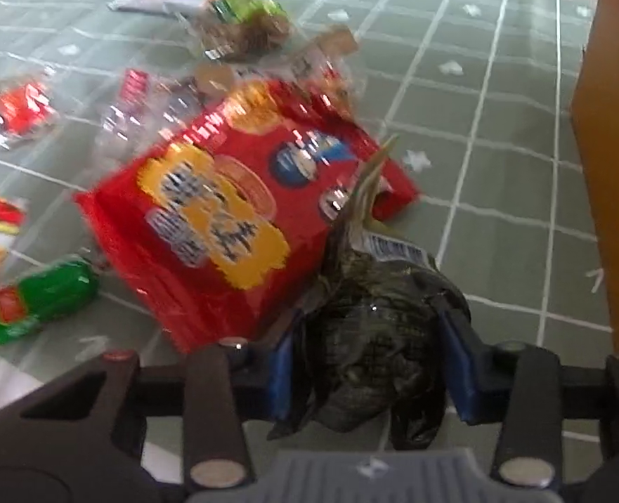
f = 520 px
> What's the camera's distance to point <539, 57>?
About 317 millimetres.
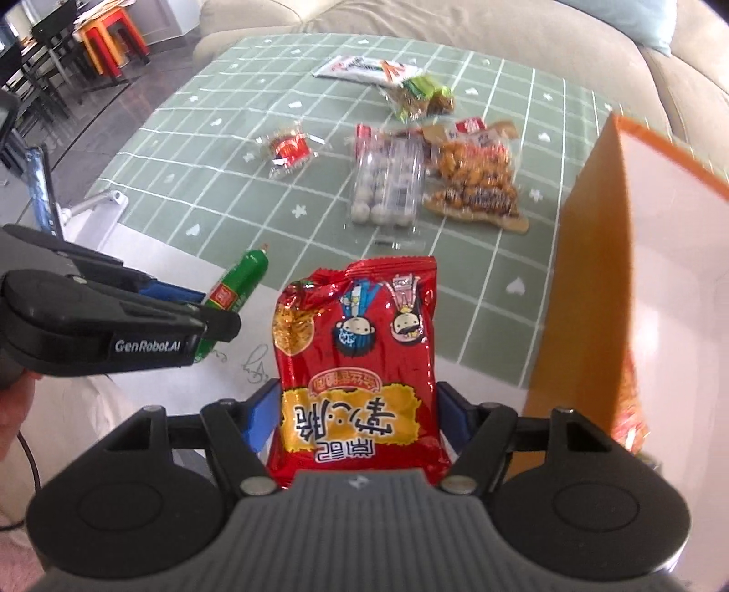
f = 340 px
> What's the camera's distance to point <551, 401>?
About 162 millimetres.
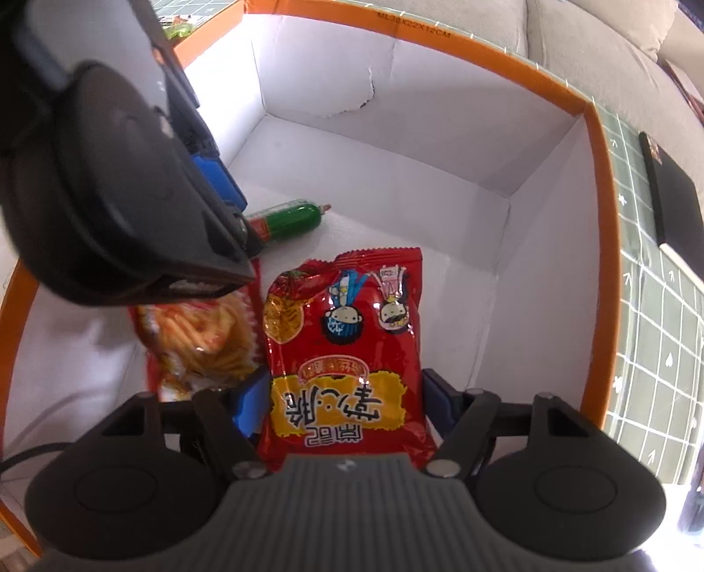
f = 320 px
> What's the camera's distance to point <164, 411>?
About 75 millimetres.
